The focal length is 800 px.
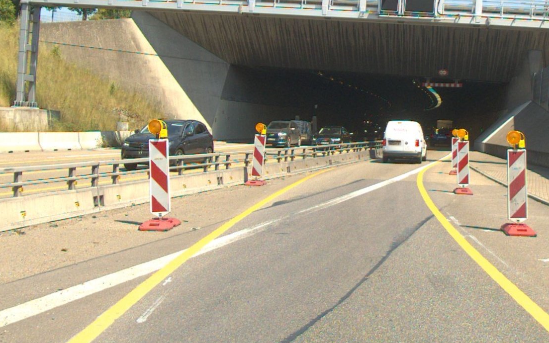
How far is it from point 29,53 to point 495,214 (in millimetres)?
41872

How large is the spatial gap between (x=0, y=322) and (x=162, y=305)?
51.6 inches

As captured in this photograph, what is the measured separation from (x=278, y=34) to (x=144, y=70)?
10.0 metres

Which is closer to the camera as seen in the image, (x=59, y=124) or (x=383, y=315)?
(x=383, y=315)

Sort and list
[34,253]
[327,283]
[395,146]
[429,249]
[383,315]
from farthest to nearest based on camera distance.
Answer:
1. [395,146]
2. [429,249]
3. [34,253]
4. [327,283]
5. [383,315]

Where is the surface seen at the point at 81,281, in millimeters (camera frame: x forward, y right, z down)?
(7851, -1843, 997)

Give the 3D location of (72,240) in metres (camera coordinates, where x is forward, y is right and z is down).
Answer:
(10.59, -2.62, 0.84)

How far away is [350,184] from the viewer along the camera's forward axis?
68.5 ft

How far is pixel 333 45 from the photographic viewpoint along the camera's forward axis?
59014 millimetres

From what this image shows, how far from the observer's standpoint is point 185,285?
25.5ft

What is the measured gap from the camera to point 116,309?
22.0ft

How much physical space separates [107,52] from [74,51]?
2.48 metres

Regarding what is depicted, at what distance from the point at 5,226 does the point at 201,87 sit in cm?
4979

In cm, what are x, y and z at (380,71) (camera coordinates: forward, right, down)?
(6076, 806, -729)

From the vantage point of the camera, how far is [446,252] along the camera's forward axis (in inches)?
396

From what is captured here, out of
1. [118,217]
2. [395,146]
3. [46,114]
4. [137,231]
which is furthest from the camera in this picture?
[46,114]

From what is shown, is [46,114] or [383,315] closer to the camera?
[383,315]

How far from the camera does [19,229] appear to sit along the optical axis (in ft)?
37.8

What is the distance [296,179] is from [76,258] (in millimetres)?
13675

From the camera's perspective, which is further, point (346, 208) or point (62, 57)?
point (62, 57)

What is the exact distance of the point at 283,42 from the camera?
59.9 meters

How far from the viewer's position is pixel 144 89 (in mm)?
56987

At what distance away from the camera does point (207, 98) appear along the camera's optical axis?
2387 inches
